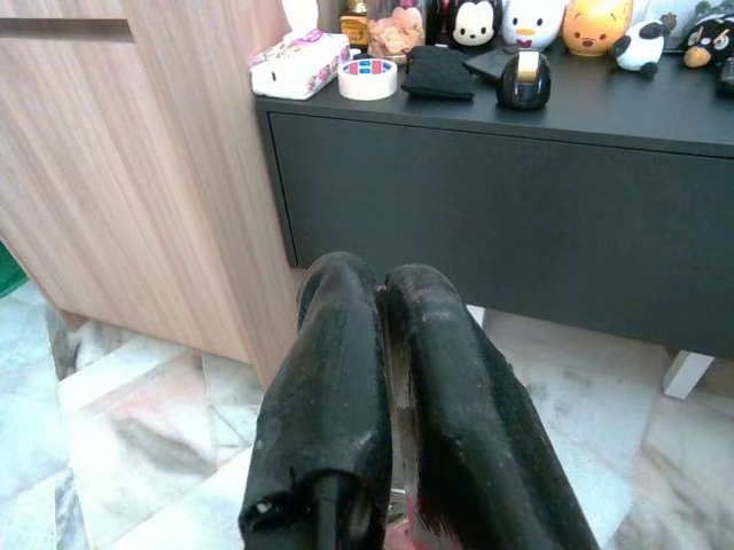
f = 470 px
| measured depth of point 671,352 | 101.9 centimetres |
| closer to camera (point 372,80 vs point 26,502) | point 372,80 |
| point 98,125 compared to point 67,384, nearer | point 98,125 |
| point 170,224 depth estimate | 74.7 centimetres |
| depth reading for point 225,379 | 104.1 centimetres |
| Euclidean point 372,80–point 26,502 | 97.0 centimetres |
